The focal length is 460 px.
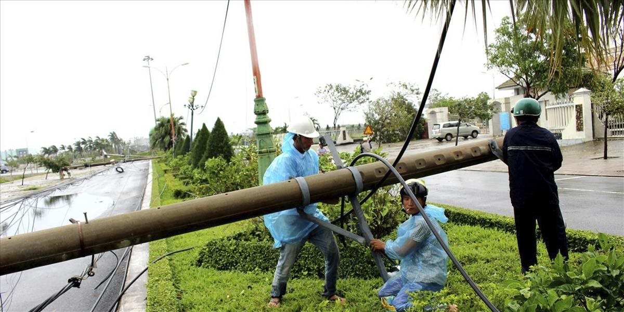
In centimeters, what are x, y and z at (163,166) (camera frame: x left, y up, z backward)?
(921, -63, -2822)

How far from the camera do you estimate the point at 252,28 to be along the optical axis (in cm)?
688

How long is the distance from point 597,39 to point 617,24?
0.66 feet

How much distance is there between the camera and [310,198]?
8.59 ft

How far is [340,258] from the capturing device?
14.9 ft

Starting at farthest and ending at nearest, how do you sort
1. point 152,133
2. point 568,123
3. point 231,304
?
point 152,133 > point 568,123 > point 231,304

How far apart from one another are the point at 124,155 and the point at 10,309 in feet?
178

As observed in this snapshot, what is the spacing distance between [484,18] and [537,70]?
20.9m

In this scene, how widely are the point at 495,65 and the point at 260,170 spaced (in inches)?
721

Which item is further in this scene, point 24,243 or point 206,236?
point 206,236

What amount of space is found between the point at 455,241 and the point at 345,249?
5.22 feet

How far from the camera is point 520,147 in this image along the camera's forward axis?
11.0 ft

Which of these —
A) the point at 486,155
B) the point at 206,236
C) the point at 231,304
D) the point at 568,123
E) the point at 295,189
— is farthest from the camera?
the point at 568,123

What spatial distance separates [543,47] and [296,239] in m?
2.23

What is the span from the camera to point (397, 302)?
3.07 metres

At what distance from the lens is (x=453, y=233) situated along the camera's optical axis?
5.80 metres

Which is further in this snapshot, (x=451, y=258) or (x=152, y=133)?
(x=152, y=133)

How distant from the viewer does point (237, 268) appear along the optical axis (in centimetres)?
515

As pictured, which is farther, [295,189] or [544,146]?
[544,146]

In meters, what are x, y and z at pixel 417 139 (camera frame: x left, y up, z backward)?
(-9.31, 1.45, -40.38)

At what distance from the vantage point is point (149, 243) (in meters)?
6.88

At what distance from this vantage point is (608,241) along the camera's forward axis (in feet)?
7.88

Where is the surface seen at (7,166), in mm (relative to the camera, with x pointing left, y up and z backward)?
(45041, -1498, -67438)
